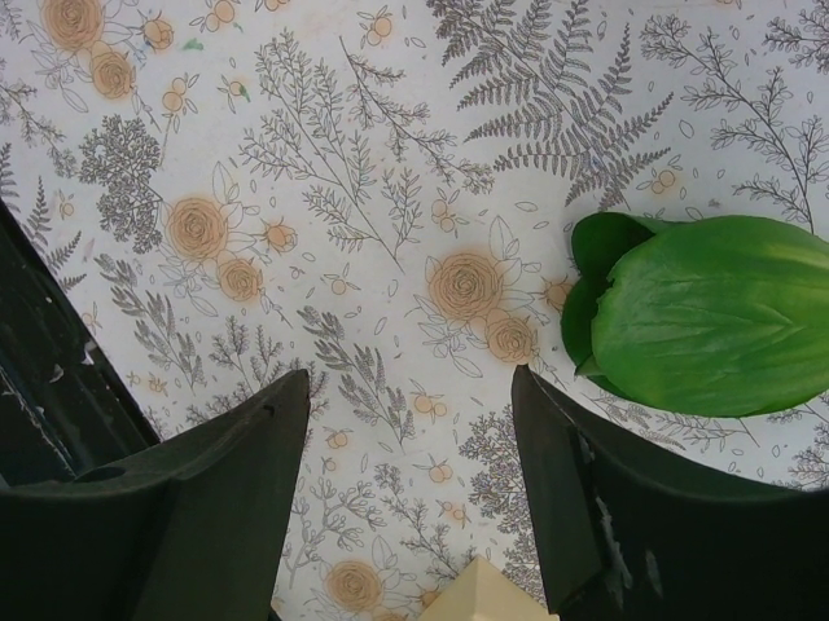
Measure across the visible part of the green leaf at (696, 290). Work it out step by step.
Actual span ≈ 9.1 cm
Edges: (693, 414), (698, 220)
Apparent span = √((698 − 693)² + (414 − 220)²) = 194 px
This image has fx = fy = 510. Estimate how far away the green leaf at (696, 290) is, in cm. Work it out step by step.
Depth = focal length × actual span / apparent span = 510 × 9.1 / 194 = 23.9 cm
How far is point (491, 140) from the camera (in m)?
0.28
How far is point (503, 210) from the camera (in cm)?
29.1
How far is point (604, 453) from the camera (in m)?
0.09
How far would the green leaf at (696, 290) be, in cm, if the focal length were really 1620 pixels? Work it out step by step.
Depth = focal length × actual span / apparent span = 1620 × 9.1 / 194 = 76.0 cm
